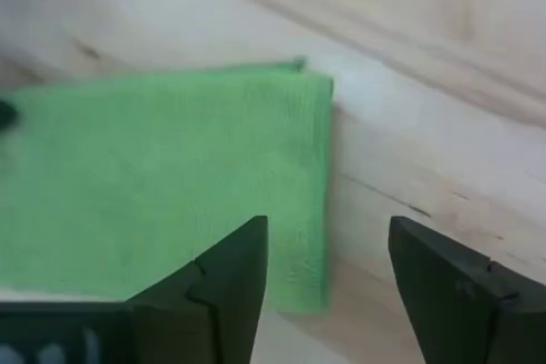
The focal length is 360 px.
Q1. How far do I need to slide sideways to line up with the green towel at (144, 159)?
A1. 81mm left.

